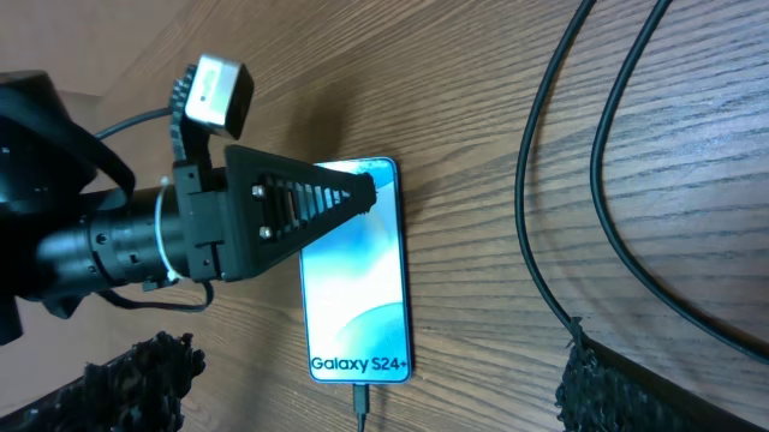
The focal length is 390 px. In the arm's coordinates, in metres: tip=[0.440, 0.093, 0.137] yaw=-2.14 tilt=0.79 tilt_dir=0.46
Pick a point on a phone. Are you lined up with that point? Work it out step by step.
Phone: at (353, 263)
Where the gripper would land if it went straight down: (563, 270)
Offset right in the picture ~ -0.138 m
Offset up in the picture ~ -0.010 m
Picture right, in the arm's axes = (cos(yaw), sin(yaw)) = (cos(-2.14), sin(-2.14)) = (-0.539, -0.842)
Picture up, in the arm's axes = (-sin(yaw), cos(yaw)) = (0.842, -0.539)
Move = offset right * picture right + offset up * picture up = -0.138 * (-0.539, -0.842) + (-0.010) * (0.842, -0.539) = (0.066, 0.122) m
Goal = tip + move = (0.440, 0.093) + (0.066, 0.122) = (0.506, 0.215) m
Length of the move = sqrt(0.066**2 + 0.122**2) = 0.139 m
Lined up (within 0.02 m)? 0.139 >= 0.02, so no
